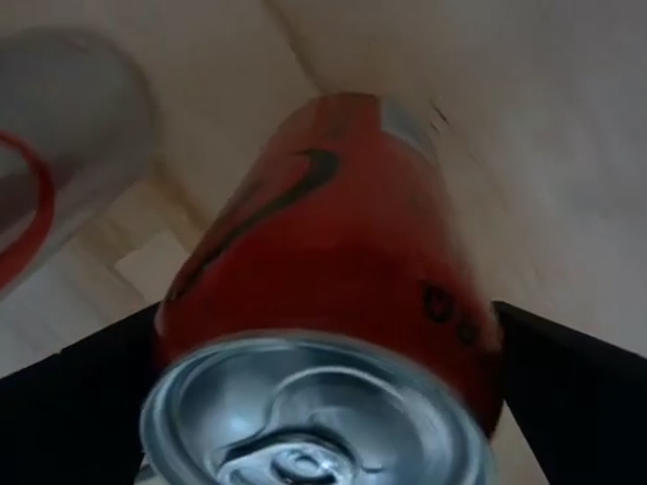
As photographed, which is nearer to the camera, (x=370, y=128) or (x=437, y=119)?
(x=370, y=128)

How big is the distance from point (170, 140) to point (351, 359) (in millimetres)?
136

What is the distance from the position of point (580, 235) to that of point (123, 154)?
0.562 ft

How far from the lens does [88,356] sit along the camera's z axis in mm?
70

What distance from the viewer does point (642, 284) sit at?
17.9 centimetres

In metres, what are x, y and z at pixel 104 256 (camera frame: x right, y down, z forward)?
(-0.106, 0.007, 0.205)

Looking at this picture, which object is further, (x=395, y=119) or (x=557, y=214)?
(x=557, y=214)

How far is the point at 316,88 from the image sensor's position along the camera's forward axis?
15.6 cm

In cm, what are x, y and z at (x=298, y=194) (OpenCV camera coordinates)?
(-0.5, -1.0, 9.0)

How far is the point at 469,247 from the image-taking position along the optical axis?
0.590 feet

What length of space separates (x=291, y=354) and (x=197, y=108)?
12.4cm

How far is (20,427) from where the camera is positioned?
0.050m

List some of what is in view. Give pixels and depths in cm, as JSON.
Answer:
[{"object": "red can", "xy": [322, 231], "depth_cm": 8.0}]

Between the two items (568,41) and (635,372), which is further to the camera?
(568,41)

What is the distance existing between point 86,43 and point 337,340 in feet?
0.489

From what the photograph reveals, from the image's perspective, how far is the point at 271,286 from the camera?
72mm

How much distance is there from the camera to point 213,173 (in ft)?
0.579

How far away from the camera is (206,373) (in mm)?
73
